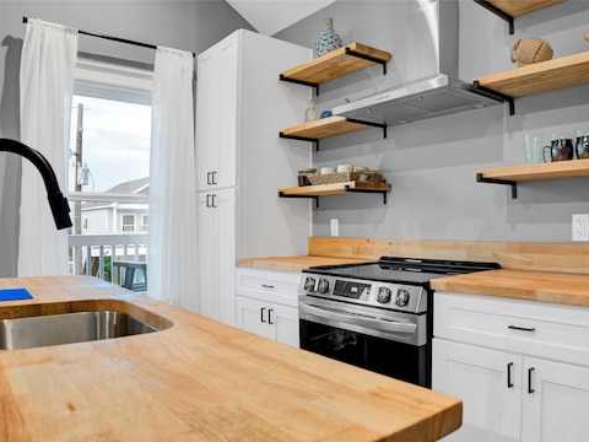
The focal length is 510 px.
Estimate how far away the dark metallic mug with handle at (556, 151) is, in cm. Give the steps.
Edges: (542, 150), (574, 150)
True size ≈ 13.2 cm
Size in the image = 574 - 542 = 32 px
Depth = focal length · true size / size in the image = 510 · 13.2 / 32 = 210.4 cm
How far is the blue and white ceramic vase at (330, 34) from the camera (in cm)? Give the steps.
Edges: (325, 18), (338, 48)
True size ≈ 21.9 cm
Size in the image = √((338 - 325)² + (48 - 18)²) = 33 px
Depth = focal length · true size / size in the image = 510 · 21.9 / 33 = 338.5 cm
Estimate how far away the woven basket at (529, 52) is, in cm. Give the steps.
Edges: (510, 57), (552, 48)
True size ≈ 19.4 cm
Size in the image = √((552 - 510)² + (57 - 48)²) = 43 px
Depth = focal length · true size / size in the image = 510 · 19.4 / 43 = 230.1 cm
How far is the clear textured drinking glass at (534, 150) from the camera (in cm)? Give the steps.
Edges: (533, 134), (533, 163)
True size ≈ 13.1 cm
Size in the image = 163 - 134 = 29 px
Depth = focal length · true size / size in the image = 510 · 13.1 / 29 = 230.4 cm
